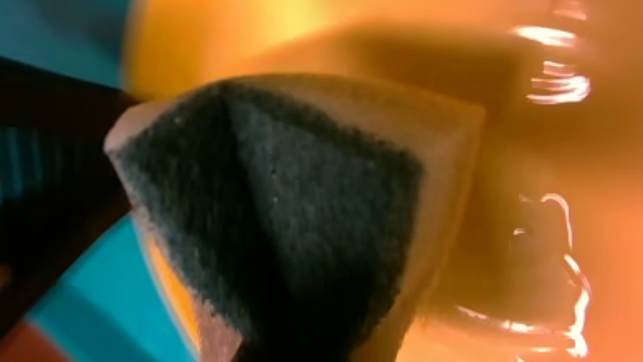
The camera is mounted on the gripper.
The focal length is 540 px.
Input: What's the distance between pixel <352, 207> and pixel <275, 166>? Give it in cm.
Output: ~1.3 cm.
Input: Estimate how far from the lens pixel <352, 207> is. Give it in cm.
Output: ~7.8 cm.
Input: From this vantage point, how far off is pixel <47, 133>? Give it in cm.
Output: ~10.6 cm.
